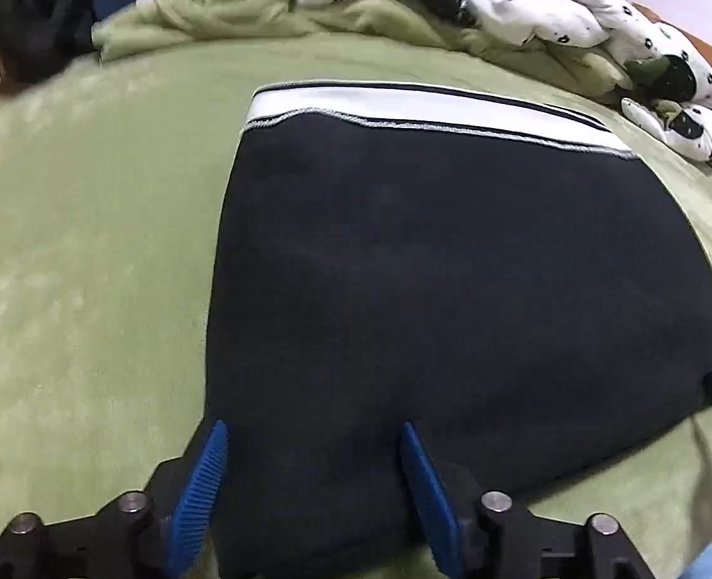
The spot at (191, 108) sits 0.354 metres from the camera.
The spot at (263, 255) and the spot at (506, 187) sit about 0.140 metres from each other.
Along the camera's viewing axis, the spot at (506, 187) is 0.205 metres out.
